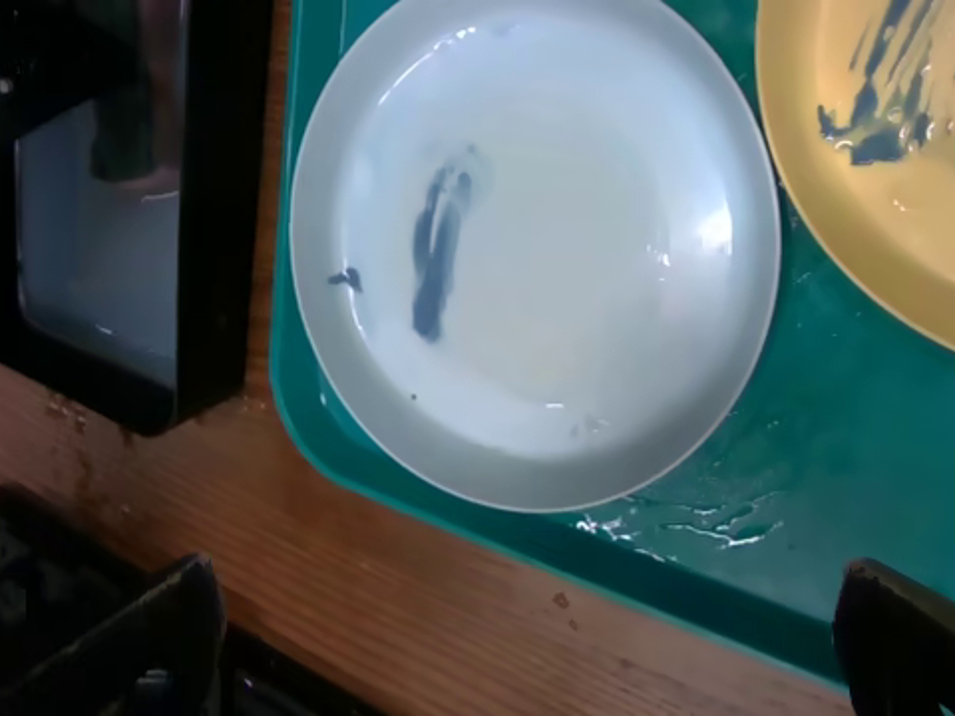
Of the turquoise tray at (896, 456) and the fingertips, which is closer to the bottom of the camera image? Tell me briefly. The fingertips are nearer the bottom of the camera image than the turquoise tray at (896, 456).
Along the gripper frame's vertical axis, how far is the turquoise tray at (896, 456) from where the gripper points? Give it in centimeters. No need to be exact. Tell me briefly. You'd move 4cm down.
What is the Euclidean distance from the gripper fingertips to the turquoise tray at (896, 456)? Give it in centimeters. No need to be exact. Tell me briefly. My estimate: 16cm.
